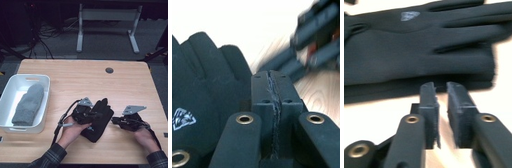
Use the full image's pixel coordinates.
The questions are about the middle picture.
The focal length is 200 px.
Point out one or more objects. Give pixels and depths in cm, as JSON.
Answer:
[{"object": "top glove", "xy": [174, 101], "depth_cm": 16.6}]

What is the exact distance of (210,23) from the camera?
244 mm

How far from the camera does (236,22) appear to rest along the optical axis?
10.30 inches

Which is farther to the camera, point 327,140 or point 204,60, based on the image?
point 204,60

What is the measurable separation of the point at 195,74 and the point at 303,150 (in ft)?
0.477

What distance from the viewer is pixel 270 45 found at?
0.257 m

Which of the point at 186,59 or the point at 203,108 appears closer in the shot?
the point at 203,108

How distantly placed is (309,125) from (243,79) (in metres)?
0.132

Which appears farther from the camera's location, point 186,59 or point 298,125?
point 186,59

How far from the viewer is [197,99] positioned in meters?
0.175

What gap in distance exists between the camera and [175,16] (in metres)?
0.230

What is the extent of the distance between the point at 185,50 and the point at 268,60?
87 millimetres

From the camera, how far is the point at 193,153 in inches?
2.39

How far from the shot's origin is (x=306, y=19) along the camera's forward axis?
0.190 metres

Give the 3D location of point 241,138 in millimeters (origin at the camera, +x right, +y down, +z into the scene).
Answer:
(-5, 18, 66)

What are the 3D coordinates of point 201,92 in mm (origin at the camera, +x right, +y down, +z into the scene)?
(-49, 8, 180)

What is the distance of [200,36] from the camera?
217mm
